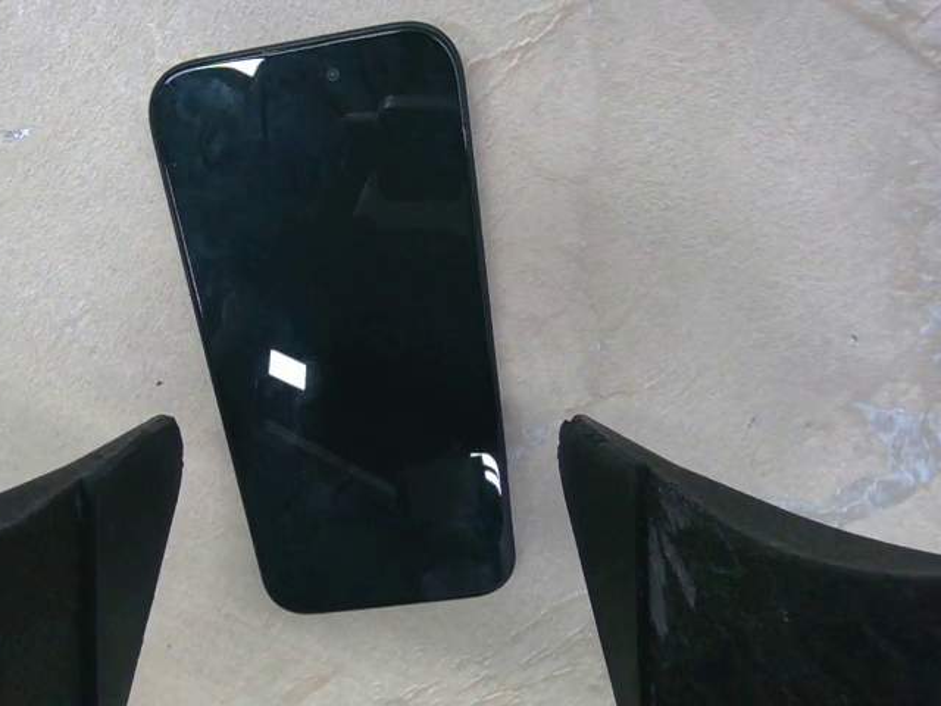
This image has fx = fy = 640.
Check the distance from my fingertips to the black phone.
1.3 inches from the fingertips.
